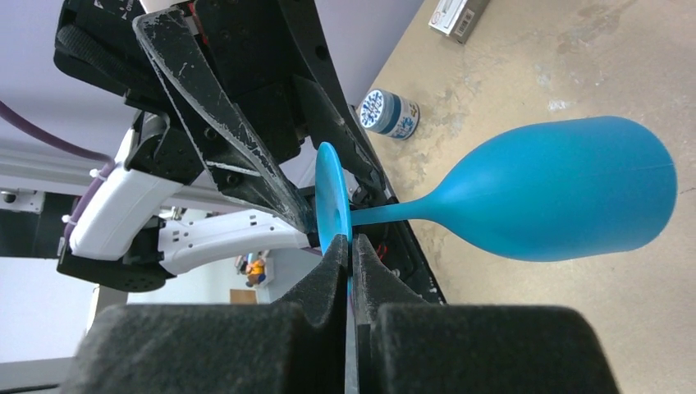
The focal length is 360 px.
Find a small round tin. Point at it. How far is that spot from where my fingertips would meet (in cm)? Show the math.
Where the fingertips would meet: at (350, 239), depth ≈ 15.0 cm
Small round tin: at (390, 114), depth ≈ 52.4 cm
Forward = object depth − fingertip depth = 52.4 − 15.0 = 37.4 cm
Right of the fingertips ≈ 5.4 cm
Down from the fingertips ≈ -14.5 cm
Total distance = √(forward² + right² + down²) = √(37.4² + 5.4² + (-14.5)²) = 40.5 cm
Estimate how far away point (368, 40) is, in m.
0.643
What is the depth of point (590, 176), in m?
0.135
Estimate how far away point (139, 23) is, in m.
0.158
